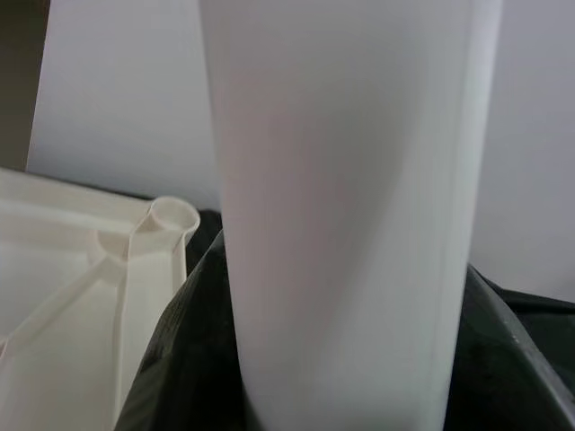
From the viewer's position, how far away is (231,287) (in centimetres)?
6.2

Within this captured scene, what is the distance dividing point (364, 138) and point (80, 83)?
37.3 cm

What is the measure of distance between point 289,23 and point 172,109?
37.3 centimetres

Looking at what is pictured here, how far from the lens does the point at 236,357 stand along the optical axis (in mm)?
61

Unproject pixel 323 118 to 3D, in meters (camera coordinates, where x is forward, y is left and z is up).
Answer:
(0.051, -0.005, 0.013)

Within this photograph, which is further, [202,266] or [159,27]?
[159,27]

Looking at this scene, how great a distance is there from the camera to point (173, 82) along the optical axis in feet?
1.22

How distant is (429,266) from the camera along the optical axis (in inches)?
2.36

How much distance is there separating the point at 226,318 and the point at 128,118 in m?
0.37

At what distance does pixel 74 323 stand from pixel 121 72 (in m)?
0.23

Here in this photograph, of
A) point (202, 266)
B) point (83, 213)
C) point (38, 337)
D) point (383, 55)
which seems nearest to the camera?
point (383, 55)

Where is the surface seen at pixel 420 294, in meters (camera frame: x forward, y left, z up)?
(0.061, -0.022, -0.013)

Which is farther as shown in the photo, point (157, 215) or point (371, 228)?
point (157, 215)

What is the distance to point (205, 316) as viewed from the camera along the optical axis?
0.06 metres

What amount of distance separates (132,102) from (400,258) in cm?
37.7

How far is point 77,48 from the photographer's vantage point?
12.73 inches

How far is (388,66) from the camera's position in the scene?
0.05 meters

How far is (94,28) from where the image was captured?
0.32m

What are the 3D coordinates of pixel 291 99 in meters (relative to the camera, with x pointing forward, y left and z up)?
(0.051, 0.000, 0.016)

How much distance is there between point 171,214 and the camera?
0.45m

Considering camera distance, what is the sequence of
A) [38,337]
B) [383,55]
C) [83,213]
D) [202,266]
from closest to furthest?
[383,55], [202,266], [38,337], [83,213]

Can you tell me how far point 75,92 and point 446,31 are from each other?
38.2 centimetres

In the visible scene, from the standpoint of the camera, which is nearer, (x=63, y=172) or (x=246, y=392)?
(x=246, y=392)
